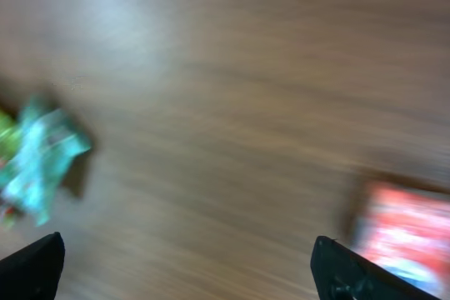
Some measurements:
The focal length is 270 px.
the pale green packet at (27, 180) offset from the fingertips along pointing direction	17.9 centimeters.
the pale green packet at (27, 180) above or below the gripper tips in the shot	Above.
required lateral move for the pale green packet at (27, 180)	Left.
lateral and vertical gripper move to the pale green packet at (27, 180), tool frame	17.5 centimeters to the left, then 8.1 centimeters down.
